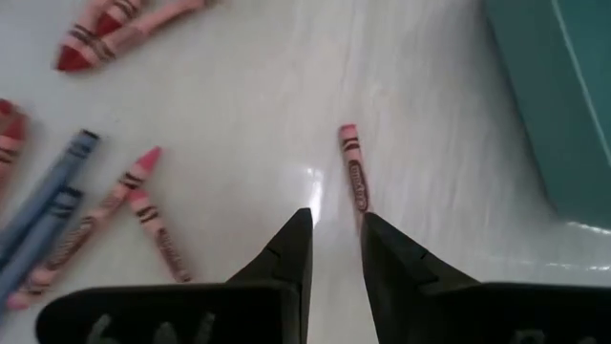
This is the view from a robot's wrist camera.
If the pink crayon at column 145, row 210 were turned to face the longer crayon at column 48, row 228, would it be facing to the left or right in the photo?
[A] right
[B] left
B

If the pink crayon at column 145, row 210 were mistakenly moved to exactly where the longer crayon at column 48, row 228 is, would it shift to the left or right?
[A] left
[B] right
A

To drop the blue crayon at column 83, row 142 out of the shot soonest, which way should the camera pan, left or right?
[A] left
[B] right
B

